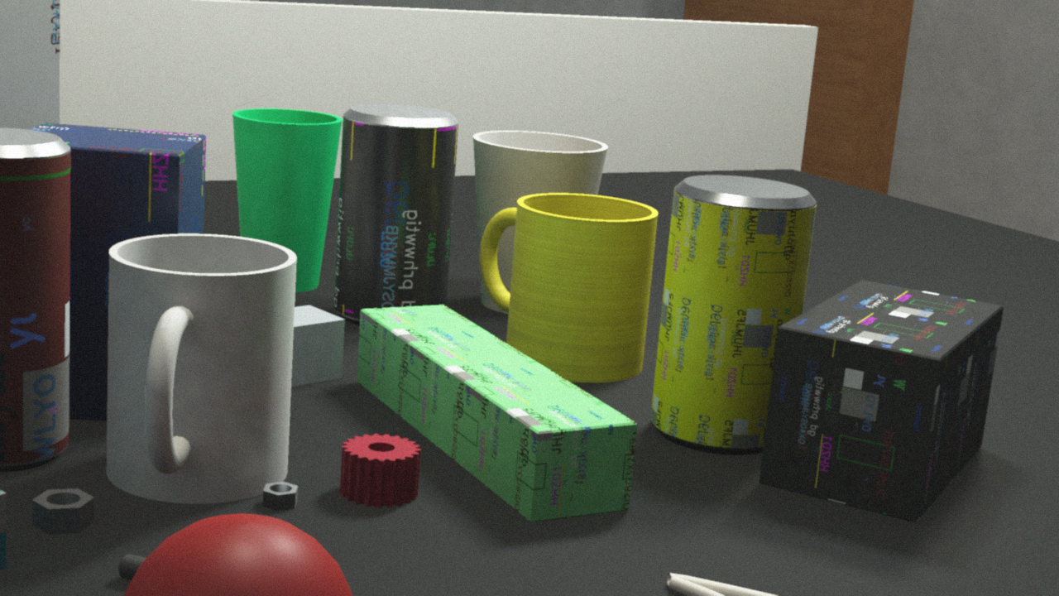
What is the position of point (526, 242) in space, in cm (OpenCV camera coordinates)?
(-0.2, -2.9, 80.4)

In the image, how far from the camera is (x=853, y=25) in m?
3.302

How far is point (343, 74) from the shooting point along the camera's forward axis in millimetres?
1322

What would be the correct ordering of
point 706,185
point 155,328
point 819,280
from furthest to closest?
point 819,280
point 706,185
point 155,328

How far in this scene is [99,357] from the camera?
680 mm

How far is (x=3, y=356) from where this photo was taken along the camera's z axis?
604mm

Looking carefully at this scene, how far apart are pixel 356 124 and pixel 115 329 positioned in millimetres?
281

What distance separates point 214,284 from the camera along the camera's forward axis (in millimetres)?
584

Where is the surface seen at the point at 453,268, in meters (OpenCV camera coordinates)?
(-0.052, -0.020, 1.038)

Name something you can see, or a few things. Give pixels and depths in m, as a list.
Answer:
- gear [380, 470]: 0.611 m

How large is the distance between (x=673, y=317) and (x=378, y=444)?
6.29 inches

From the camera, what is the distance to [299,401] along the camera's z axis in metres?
0.737

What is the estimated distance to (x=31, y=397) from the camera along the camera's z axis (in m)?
0.615

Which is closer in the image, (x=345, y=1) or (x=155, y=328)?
(x=155, y=328)

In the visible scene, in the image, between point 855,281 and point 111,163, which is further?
point 855,281

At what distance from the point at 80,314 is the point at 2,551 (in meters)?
0.166

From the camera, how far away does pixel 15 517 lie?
0.577 m

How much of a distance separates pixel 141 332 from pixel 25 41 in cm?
19.5
